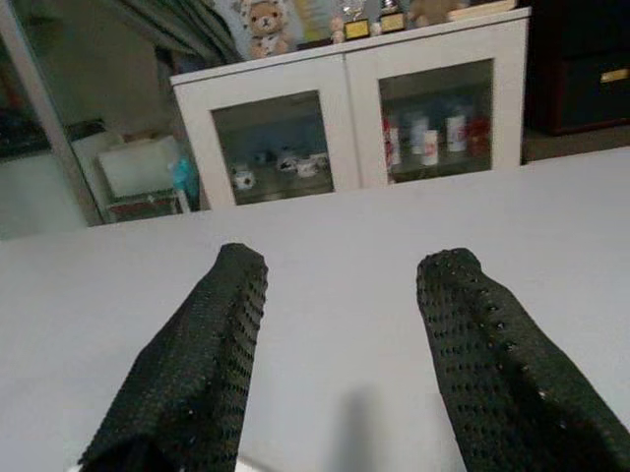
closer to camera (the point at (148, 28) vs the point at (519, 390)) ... The point at (519, 390)
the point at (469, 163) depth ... 36.5 inches
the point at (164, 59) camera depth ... 42.4 inches
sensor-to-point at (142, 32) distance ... 39.6 inches
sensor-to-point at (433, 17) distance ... 39.0 inches
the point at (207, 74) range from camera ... 32.9 inches
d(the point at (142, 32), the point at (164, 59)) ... 3.4 inches
